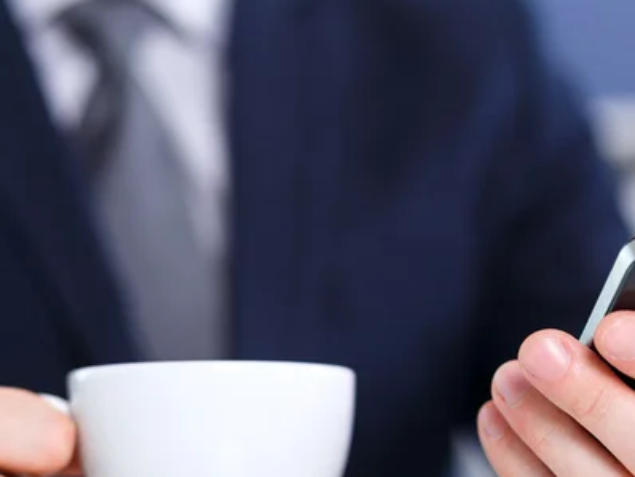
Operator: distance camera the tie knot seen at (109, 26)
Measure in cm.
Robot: Looks like 97.4 cm.
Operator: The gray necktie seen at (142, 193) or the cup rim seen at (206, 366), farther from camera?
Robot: The gray necktie is the farther one.
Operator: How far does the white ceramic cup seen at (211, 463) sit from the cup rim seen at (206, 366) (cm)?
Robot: Roughly 3.6 cm in a straight line.
